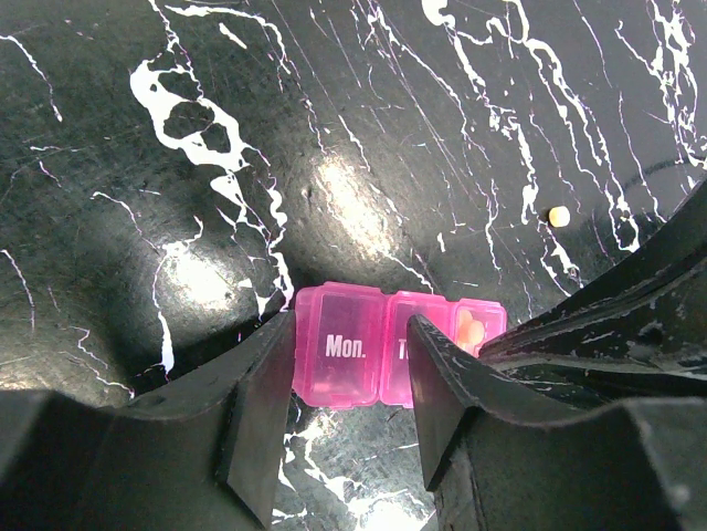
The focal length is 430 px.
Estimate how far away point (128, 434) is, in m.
0.04
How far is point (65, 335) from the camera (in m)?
0.12
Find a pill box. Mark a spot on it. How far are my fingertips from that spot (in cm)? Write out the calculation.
Where the fingertips would meet: pixel (349, 325), depth ≈ 14.9 cm
Pill box: pixel (351, 326), depth ≈ 14.1 cm
Ahead = object depth - fingertip depth = 14.1 - 14.9 = -0.8 cm
Right of the fingertips ≈ 0.1 cm
Down from the fingertips ≈ -0.1 cm
Total distance = sqrt(ahead^2 + right^2 + down^2) = sqrt((-0.8)^2 + 0.1^2 + (-0.1)^2) = 0.8 cm
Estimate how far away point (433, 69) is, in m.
0.19
